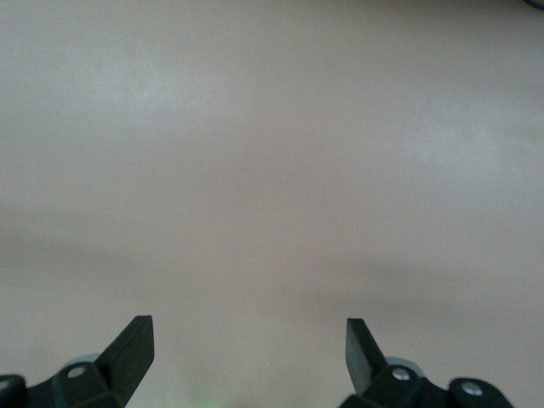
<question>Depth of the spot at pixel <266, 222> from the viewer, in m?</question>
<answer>Depth: 0.609 m.</answer>
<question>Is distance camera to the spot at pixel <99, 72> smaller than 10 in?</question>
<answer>No.</answer>
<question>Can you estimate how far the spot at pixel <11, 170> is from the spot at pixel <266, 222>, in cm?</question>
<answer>They're about 47.1 cm apart.</answer>
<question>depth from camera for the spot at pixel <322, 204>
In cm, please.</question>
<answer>60.6 cm.</answer>
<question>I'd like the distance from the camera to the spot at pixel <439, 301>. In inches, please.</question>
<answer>It's roughly 25.0 in from the lens.</answer>
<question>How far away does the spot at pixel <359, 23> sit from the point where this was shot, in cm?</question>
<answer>Around 56.0 cm.</answer>
